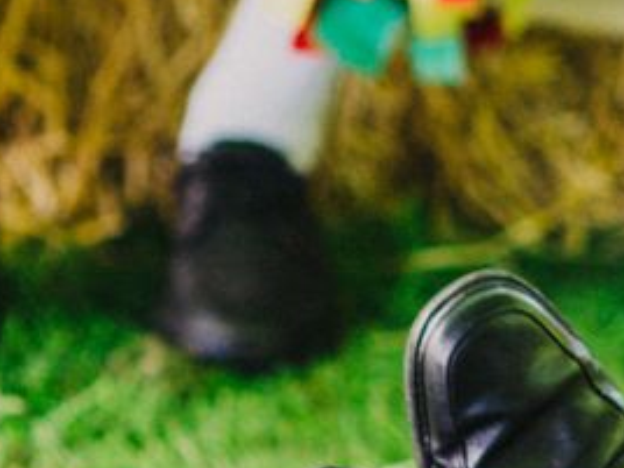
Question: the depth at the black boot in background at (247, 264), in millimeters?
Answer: Approximately 2270 millimeters

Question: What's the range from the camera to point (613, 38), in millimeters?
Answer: Approximately 2747 millimeters

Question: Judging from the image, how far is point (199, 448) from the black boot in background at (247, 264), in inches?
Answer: Approximately 8.0 inches

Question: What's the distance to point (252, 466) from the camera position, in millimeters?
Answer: Approximately 2096 millimeters

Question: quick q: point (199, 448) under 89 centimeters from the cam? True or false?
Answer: False

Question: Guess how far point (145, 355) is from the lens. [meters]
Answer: Approximately 2.263 meters

